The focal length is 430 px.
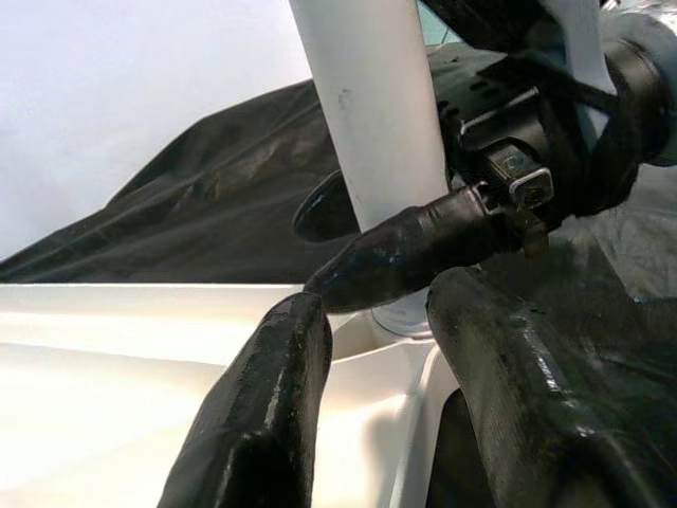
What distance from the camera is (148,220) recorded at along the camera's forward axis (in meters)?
0.407

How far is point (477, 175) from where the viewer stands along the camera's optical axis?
0.139 m

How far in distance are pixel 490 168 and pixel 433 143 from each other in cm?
2.1

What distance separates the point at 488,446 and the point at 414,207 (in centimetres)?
8.3

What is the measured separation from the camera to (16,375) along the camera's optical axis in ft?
0.948

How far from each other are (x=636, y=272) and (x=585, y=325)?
0.041 metres

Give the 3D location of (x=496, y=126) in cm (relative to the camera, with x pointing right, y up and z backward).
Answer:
(4.8, 3.9, -13.3)

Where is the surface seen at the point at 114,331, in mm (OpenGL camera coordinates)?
(-145, -50, -274)

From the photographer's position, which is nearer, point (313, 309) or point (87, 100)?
point (313, 309)

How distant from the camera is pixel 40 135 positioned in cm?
49.3

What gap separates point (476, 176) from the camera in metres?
0.140

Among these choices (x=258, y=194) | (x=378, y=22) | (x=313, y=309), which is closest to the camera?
(x=313, y=309)

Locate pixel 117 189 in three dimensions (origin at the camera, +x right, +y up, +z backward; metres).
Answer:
(-0.294, 0.084, -0.563)

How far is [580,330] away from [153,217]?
0.363 meters

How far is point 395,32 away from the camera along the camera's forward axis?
121 mm

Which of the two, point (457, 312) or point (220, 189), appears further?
point (220, 189)

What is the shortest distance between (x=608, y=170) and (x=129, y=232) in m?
0.390

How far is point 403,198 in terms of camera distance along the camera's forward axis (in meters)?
0.146

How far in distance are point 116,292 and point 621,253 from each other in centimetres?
29.5

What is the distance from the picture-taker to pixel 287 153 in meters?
0.447

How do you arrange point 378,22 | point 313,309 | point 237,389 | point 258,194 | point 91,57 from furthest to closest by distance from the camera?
1. point 91,57
2. point 258,194
3. point 378,22
4. point 313,309
5. point 237,389

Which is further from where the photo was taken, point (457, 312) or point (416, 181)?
point (416, 181)

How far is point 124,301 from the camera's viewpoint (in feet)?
0.903
